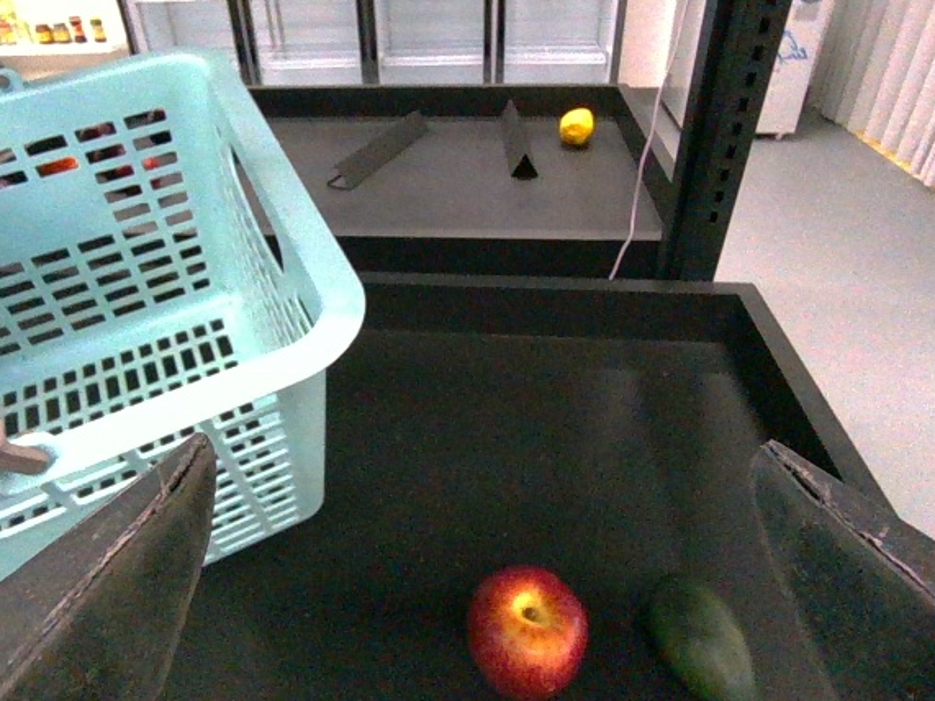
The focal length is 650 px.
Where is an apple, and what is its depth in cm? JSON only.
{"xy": [528, 629], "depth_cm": 41.8}
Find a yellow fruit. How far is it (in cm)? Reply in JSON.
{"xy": [577, 126], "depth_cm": 129.2}
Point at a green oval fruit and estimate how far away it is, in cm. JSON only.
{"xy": [700, 639], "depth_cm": 43.0}
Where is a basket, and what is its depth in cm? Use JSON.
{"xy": [103, 341], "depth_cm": 48.4}
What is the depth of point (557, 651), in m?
0.412
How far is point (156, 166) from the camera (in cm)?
43.3
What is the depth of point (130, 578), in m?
0.075
